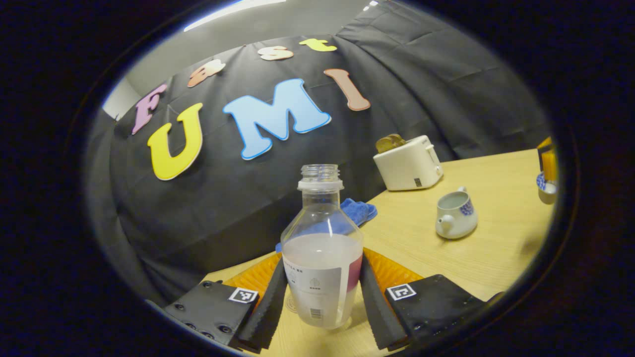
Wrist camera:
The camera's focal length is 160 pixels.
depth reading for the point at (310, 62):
62.5 centimeters.
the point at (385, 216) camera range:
41.5 centimeters.
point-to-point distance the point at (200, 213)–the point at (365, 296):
62.7 centimeters.
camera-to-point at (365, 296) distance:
7.7 centimeters.
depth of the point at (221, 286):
6.1 centimeters.
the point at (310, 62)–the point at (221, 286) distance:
98.5 centimeters.
